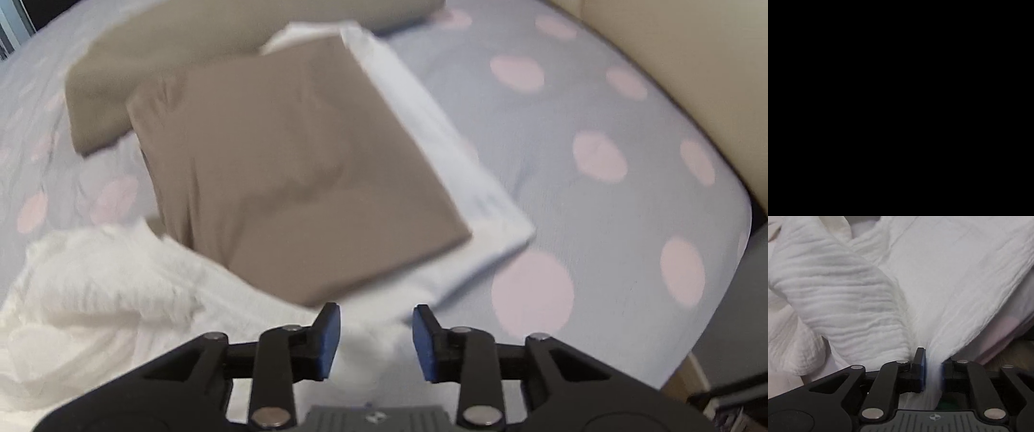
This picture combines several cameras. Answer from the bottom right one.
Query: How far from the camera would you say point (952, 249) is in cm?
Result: It's roughly 23.3 centimetres from the lens.
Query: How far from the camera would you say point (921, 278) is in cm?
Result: It's roughly 22.8 centimetres from the lens.
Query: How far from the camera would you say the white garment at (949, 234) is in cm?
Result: It's roughly 24.1 centimetres from the lens.
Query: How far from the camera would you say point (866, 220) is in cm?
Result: It's roughly 26.5 centimetres from the lens.
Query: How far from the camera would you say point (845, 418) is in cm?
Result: It's roughly 6.2 centimetres from the lens.
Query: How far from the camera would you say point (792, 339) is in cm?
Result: It's roughly 21.3 centimetres from the lens.
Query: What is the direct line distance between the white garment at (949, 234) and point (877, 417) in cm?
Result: Estimated: 23.7 centimetres.
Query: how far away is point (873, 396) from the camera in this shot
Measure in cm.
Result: Roughly 7.5 centimetres from the viewpoint.
